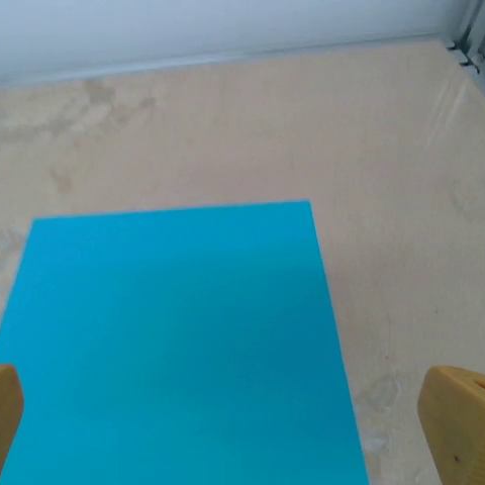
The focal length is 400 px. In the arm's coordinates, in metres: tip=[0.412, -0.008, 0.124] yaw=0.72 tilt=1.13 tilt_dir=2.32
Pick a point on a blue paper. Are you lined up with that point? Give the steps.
Blue paper: at (169, 337)
Where the gripper would land if it went straight down: (234, 464)
Error right in the image: about -0.035 m
Error up in the image: about 0.062 m
Image right, in the arm's axes = (cos(yaw), sin(yaw)) = (cos(0.72), sin(0.72)) = (0.752, 0.659)
Image up, in the arm's axes = (-sin(yaw), cos(yaw)) = (-0.659, 0.752)
Move = error right * image right + error up * image up = -0.035 * (0.752, 0.659) + 0.062 * (-0.659, 0.752) = (-0.067, 0.024) m
New position = tip + move = (0.412, -0.008) + (-0.067, 0.024) = (0.345, 0.016) m
Distance to move = sqrt((-0.067)^2 + 0.024^2) = 0.071 m
Lined up (within 0.02 m)? 0.071 >= 0.02, so no
